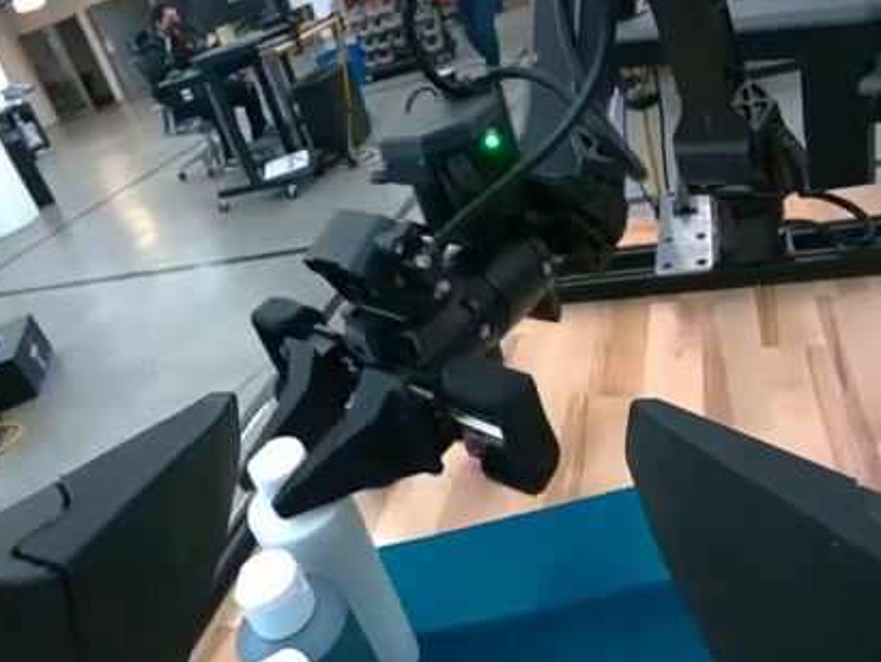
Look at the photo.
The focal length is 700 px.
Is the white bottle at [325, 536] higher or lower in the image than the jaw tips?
lower

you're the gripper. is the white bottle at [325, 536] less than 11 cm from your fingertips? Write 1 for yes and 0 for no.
0

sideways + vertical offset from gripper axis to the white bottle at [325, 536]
3.2 cm to the left, then 15.2 cm down

